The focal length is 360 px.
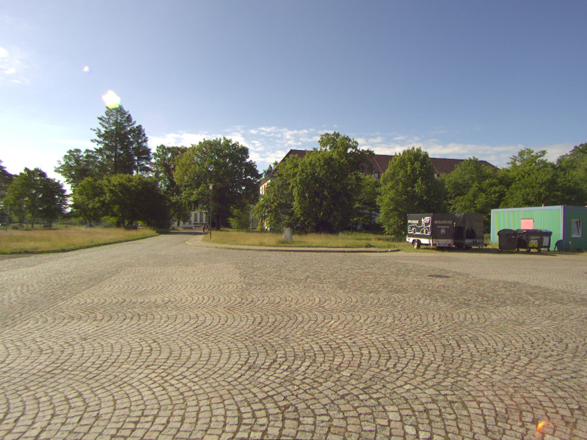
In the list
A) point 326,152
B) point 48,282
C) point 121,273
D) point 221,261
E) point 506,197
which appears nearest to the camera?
point 48,282

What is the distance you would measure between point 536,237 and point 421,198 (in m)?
27.3

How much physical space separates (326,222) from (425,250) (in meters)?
25.3

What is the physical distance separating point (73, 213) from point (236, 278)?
72092mm

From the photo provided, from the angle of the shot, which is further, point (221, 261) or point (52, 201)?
point (52, 201)

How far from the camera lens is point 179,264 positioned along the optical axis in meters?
12.9

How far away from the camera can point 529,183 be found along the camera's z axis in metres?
50.6

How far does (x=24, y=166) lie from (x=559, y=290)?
82159 millimetres

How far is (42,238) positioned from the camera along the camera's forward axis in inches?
968

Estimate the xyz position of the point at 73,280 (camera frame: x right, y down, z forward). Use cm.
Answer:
(-554, 147, 891)

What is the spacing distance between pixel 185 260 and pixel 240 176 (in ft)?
192

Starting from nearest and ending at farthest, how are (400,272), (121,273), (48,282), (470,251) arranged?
(48,282)
(121,273)
(400,272)
(470,251)

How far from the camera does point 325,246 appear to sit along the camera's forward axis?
77.6 ft

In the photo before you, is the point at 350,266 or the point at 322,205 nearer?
the point at 350,266

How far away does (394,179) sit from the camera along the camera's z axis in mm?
51798

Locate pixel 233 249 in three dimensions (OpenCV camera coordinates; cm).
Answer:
(-359, 170, 2139)

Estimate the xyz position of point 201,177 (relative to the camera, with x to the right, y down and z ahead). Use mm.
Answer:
(-19807, -8680, 76782)

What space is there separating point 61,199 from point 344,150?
187 ft

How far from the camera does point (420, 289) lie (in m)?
8.56

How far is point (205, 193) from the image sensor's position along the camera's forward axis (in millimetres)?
65699

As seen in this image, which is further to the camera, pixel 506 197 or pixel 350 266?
pixel 506 197

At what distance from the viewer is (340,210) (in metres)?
43.3

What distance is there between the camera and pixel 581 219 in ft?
84.2
